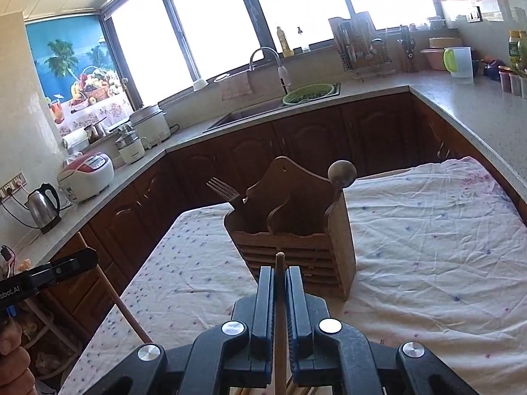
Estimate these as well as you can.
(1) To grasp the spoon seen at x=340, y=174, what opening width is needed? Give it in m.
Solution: Something like 0.035m.
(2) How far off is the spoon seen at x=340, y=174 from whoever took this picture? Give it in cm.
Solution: Around 32.0cm.
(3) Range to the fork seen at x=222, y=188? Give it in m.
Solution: Somewhere near 0.373m.
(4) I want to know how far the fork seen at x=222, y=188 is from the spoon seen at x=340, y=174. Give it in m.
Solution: 0.161m
